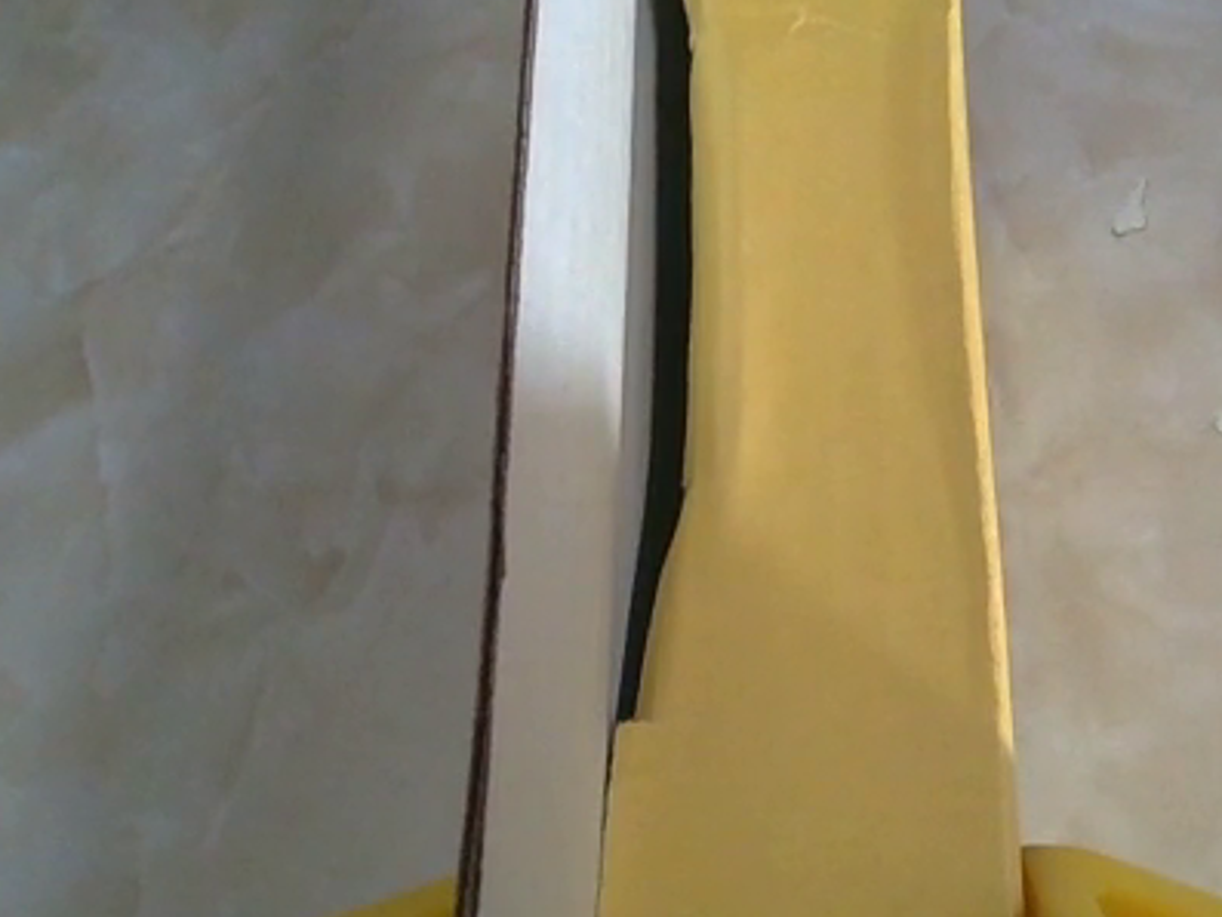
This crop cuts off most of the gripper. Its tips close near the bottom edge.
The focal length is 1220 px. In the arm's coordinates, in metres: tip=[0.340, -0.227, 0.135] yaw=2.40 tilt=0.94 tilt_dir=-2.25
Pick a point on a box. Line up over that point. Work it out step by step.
Box: pixel (817, 493)
Where the gripper would land: (805, 913)
Gap right in the image ≈ 0.002 m
Gap up in the image ≈ 0.028 m
Image right, in the arm's axes = (cos(yaw), sin(yaw)) = (cos(2.40), sin(2.40)) = (-0.737, 0.675)
Image up, in the arm's axes = (-sin(yaw), cos(yaw)) = (-0.675, -0.737)
Move = gap right × image right + gap up × image up = 0.002 × (-0.737, 0.675) + 0.028 × (-0.675, -0.737) = (-0.020, -0.019) m
New position = tip + move = (0.340, -0.227) + (-0.020, -0.019) = (0.320, -0.246) m
Length of the move = √((-0.020)² + (-0.019)²) = 0.028 m
Lined up before the move (within 0.02 m)? 0.028 ≥ 0.02, so no
